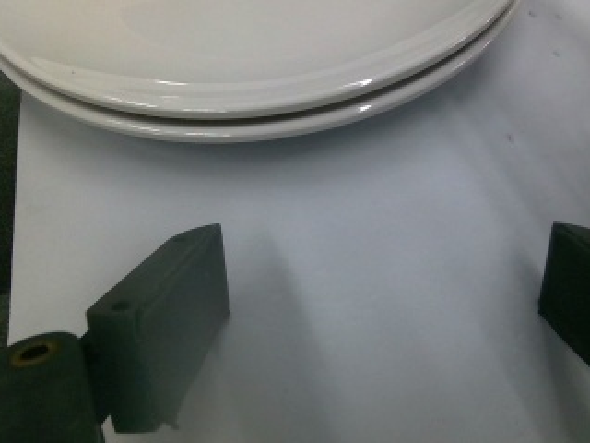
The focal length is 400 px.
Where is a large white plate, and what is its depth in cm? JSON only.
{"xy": [183, 59], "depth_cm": 14.0}
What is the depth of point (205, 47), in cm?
14.2
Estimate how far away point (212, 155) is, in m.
0.13
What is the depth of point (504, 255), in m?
0.11
